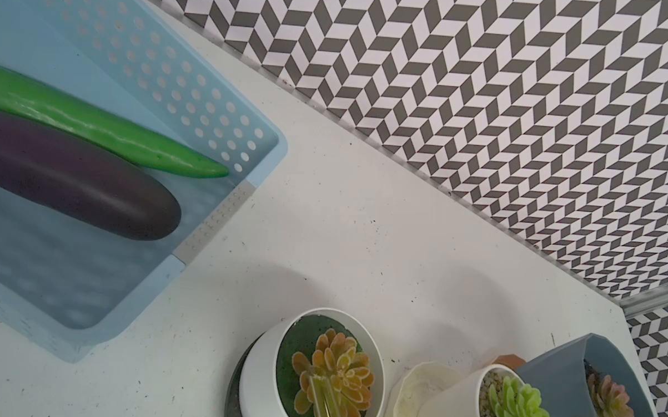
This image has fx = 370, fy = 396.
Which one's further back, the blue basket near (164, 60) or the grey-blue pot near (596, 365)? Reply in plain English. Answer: My answer is the grey-blue pot.
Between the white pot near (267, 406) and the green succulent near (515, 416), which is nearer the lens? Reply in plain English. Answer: That's the white pot.
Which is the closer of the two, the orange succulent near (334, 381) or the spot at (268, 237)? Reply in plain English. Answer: The orange succulent near (334, 381) is the nearer one.
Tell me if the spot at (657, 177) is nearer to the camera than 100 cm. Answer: yep
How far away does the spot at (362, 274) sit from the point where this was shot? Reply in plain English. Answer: 43.1 cm from the camera.
